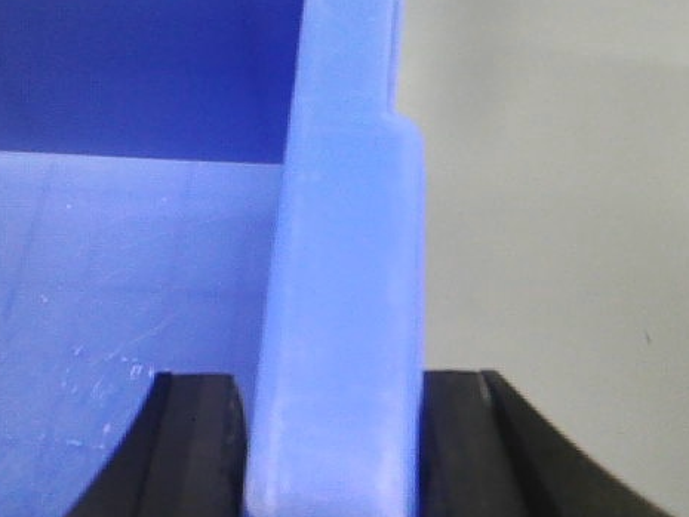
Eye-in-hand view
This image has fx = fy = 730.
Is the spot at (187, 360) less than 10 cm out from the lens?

no

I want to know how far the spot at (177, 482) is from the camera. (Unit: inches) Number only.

3.4

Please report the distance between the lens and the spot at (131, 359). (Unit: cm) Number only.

27.3

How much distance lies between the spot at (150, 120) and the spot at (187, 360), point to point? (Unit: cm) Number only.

9.1

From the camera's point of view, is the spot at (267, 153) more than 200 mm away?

yes

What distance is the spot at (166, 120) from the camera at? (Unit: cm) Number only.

26.6

